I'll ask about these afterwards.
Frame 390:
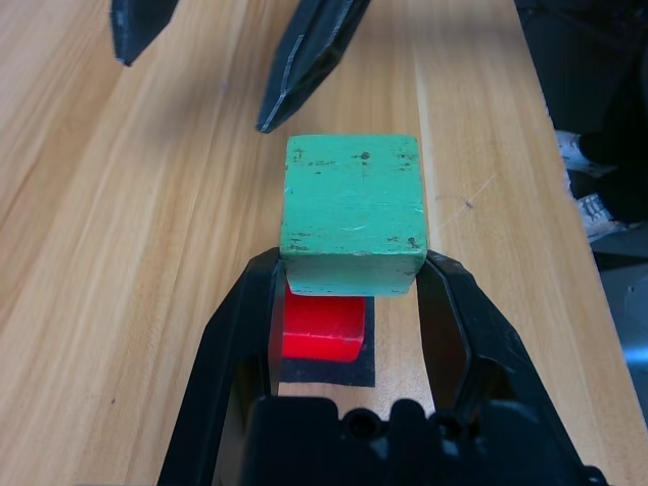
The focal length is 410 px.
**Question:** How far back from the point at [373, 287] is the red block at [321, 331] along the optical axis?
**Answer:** 3.4 cm.

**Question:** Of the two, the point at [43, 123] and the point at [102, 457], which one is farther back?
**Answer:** The point at [43, 123].

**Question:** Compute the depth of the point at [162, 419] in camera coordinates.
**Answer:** 17.9 cm.

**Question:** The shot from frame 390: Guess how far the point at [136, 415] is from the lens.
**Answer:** 18.0 cm.

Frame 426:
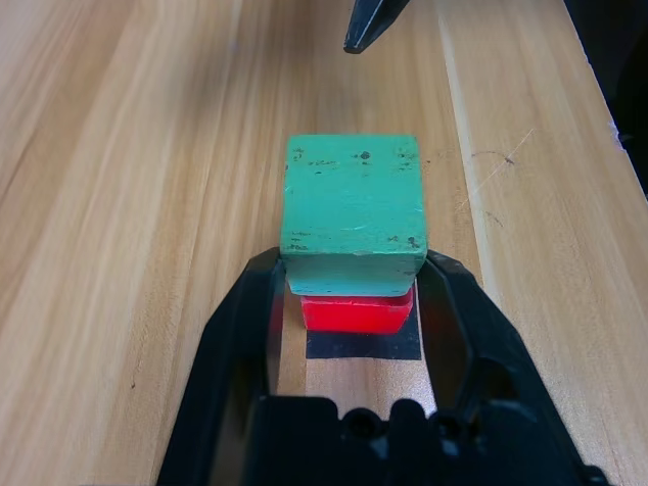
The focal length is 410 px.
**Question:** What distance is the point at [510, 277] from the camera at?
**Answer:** 18.5 cm.

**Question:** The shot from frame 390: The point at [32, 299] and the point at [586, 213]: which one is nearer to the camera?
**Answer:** The point at [32, 299].

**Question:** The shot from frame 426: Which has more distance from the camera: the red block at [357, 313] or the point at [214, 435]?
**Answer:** The red block at [357, 313].

